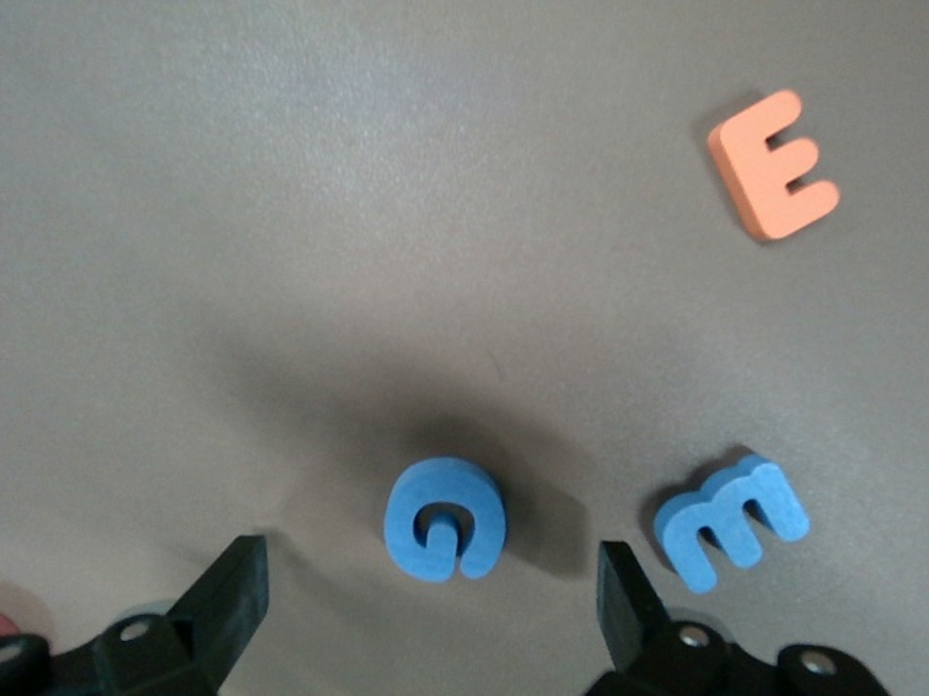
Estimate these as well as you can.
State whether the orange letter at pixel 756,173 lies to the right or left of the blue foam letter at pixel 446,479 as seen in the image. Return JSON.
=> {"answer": "right"}
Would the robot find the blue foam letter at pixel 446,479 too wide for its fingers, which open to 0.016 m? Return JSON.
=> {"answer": true}
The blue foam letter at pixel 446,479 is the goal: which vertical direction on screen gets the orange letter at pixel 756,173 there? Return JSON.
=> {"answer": "down"}
